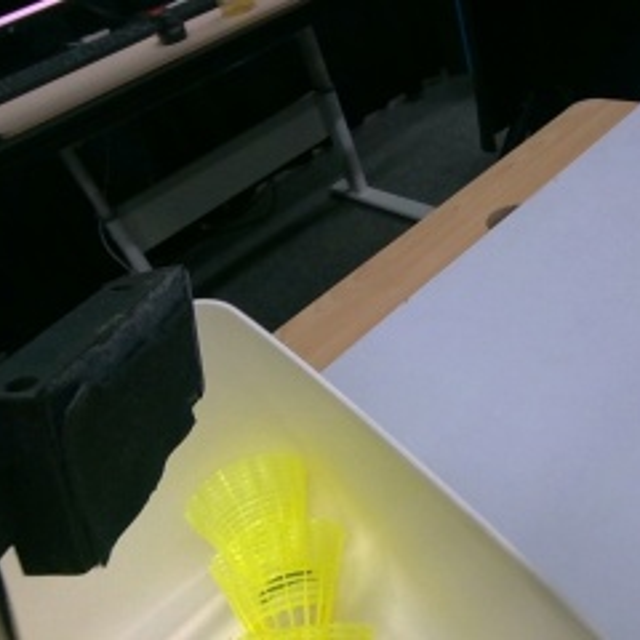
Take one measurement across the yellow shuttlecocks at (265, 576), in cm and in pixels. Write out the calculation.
Actual size ≈ 5.7 cm
Endpoints: (217, 580), (337, 572)
Apparent size = √((337 - 217)² + (580 - 572)²) = 120 px
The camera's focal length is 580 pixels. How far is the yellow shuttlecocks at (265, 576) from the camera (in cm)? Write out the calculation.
Depth = focal length · actual size / apparent size = 580 · 5.7 / 120 = 27.6 cm
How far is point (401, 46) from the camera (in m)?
2.36
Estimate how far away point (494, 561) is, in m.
0.15
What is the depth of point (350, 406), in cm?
18.3
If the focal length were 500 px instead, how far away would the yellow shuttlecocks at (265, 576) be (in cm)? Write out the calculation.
Depth = focal length · actual size / apparent size = 500 · 5.7 / 120 = 23.8 cm
